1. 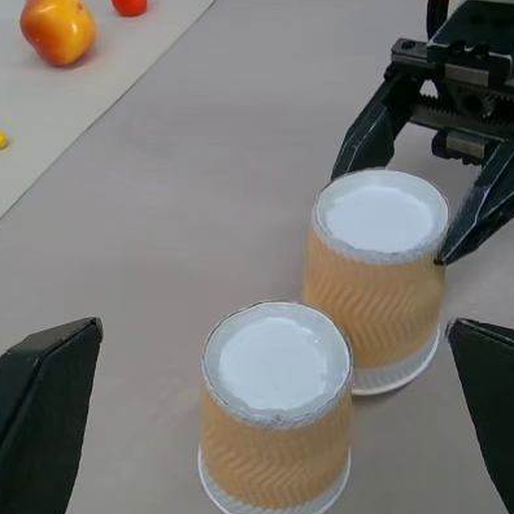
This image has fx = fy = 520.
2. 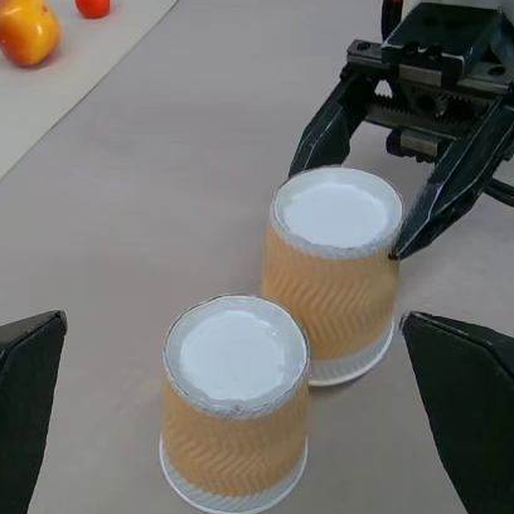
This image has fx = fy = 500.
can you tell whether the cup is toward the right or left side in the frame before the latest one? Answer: right
